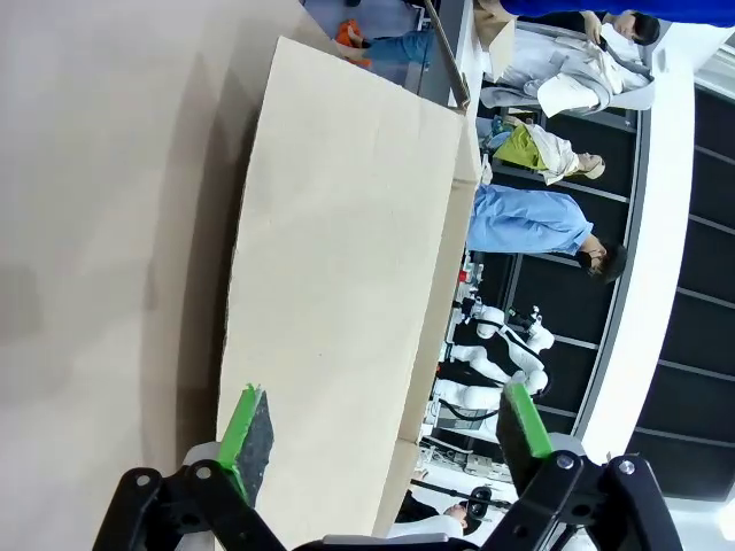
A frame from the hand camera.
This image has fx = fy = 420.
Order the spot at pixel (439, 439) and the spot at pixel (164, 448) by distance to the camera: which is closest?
spot at pixel (164, 448)
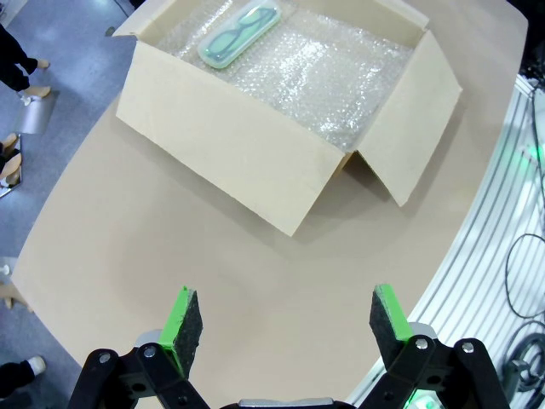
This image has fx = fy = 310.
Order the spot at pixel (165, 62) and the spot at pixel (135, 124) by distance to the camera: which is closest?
spot at pixel (165, 62)
